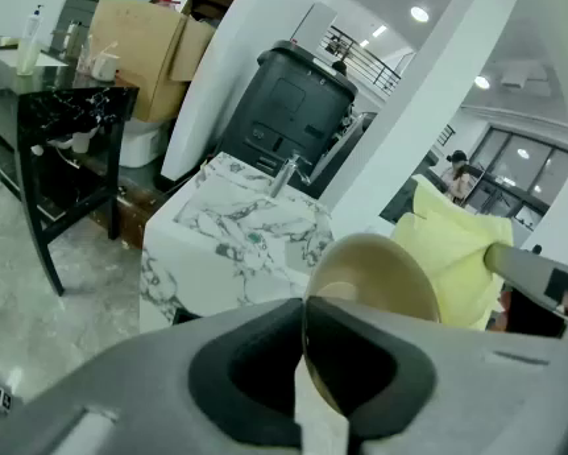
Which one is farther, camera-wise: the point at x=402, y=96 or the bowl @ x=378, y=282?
The point at x=402, y=96.
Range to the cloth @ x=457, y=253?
14 cm.
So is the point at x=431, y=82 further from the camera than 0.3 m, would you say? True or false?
True.
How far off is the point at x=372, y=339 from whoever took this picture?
6 cm.
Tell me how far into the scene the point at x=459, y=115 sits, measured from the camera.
488 cm.
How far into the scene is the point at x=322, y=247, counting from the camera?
66 cm.
